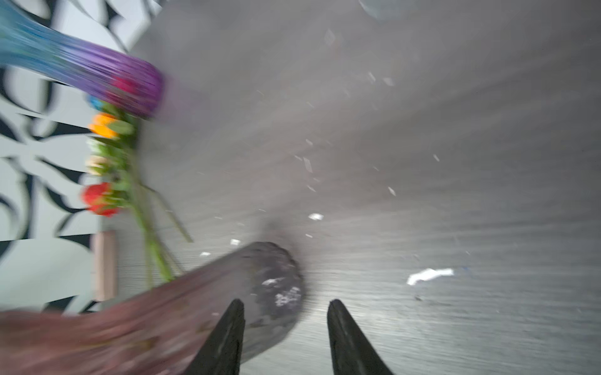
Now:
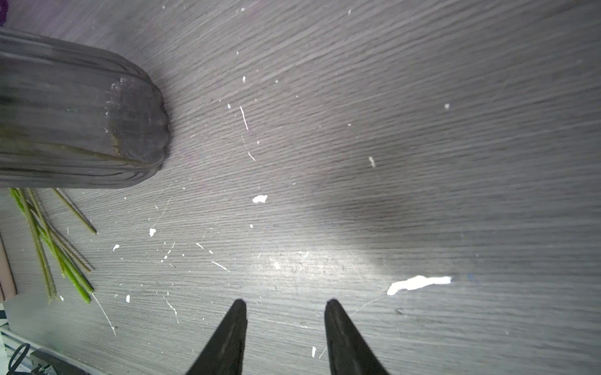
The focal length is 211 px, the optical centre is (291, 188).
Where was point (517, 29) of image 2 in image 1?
[472, 114]
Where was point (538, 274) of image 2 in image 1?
[512, 265]
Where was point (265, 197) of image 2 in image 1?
[318, 215]
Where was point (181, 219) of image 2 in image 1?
[258, 232]
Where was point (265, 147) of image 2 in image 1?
[320, 182]
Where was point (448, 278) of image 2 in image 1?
[450, 270]
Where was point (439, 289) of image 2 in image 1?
[445, 279]
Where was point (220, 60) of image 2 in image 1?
[293, 129]
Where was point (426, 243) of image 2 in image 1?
[432, 245]
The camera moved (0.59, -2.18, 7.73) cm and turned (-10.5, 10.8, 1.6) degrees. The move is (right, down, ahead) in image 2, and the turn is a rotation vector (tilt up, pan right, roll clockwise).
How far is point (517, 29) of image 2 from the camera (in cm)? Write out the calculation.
Match in image 1: (472, 114)
Lens distortion: small, but non-square pixels can throw off triangulation
Depth ≈ 9.0 cm
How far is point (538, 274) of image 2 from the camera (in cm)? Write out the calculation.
Match in image 1: (512, 265)
Lens distortion: small
Corrected for the turn = (512, 265) rotated by (10.5, -10.8, -1.6) degrees = (436, 211)
Parallax in x = 436 − 538 = -102 px
Pixels from centre = 436 − 291 = 145 px
Depth = (focal length × move right − pixels from centre × move ahead) / parallax = (211 × 0.59 − 145 × 7.73) / (-102) = (124.49 − 1120.85) / (-102) = -996.36 / (-102) = 9.8 cm
